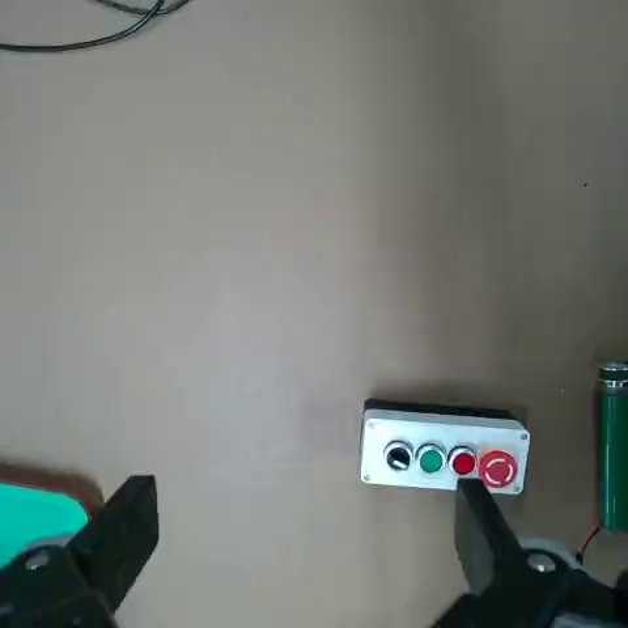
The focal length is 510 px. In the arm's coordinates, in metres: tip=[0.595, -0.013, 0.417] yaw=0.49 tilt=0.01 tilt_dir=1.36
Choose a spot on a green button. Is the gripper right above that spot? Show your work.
Green button: pixel (432, 461)
Where the gripper would land: (333, 322)
Gap right in the picture ≈ 0.100 m
Gap up in the picture ≈ -0.134 m
Picture right, in the arm's axes = (cos(yaw), sin(yaw)) = (cos(0.49), sin(0.49)) = (0.882, 0.471)
Picture up, in the arm's axes = (-sin(yaw), cos(yaw)) = (-0.471, 0.882)
Move = gap right × picture right + gap up × picture up = 0.100 × (0.882, 0.471) + (-0.134) × (-0.471, 0.882) = (0.151, -0.071) m
New position = tip + move = (0.595, -0.013) + (0.151, -0.071) = (0.746, -0.084) m
Length of the move = √(0.151² + (-0.071)²) = 0.167 m
Lined up (within 0.02 m)? 0.167 ≥ 0.02, so no
